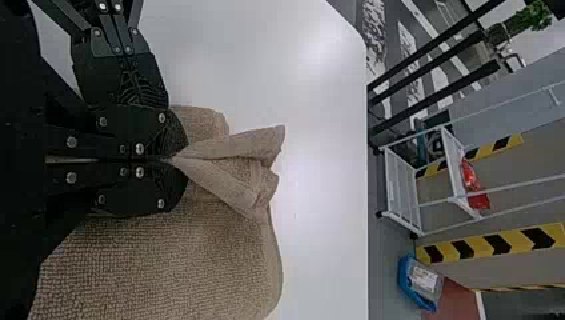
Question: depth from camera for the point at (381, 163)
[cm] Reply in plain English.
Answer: The point at (381, 163) sits 217.9 centimetres from the camera.

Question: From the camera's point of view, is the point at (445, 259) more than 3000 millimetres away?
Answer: nope

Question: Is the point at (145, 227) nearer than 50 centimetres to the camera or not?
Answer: yep

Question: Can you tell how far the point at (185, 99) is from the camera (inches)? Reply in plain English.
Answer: From the lens, the point at (185, 99) is about 12.3 inches away.

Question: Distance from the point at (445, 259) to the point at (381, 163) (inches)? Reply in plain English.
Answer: In the real scene, the point at (381, 163) and the point at (445, 259) are separated by 30.1 inches, point to point.

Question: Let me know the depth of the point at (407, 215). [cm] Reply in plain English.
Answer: In camera coordinates, the point at (407, 215) has a depth of 197.0 centimetres.

